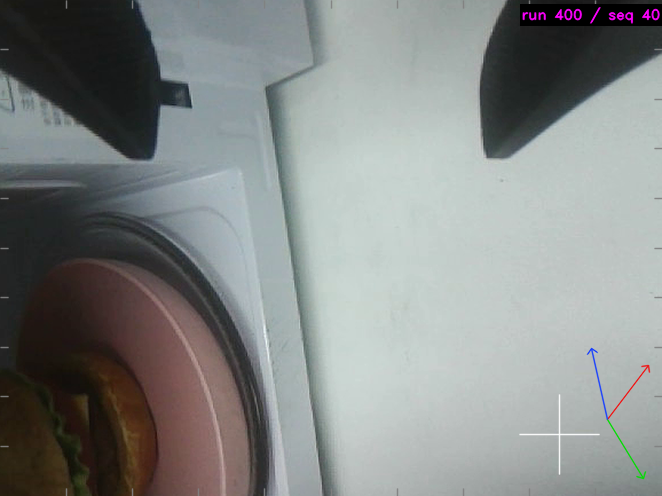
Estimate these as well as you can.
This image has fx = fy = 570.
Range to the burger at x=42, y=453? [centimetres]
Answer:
29.0
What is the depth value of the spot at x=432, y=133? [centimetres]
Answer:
27.8
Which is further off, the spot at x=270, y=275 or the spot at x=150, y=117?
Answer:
spot at x=270, y=275
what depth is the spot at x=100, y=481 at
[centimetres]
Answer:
32.1
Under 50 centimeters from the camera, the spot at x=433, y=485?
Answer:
yes
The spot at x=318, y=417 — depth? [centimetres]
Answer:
34.0
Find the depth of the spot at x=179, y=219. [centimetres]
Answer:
32.8
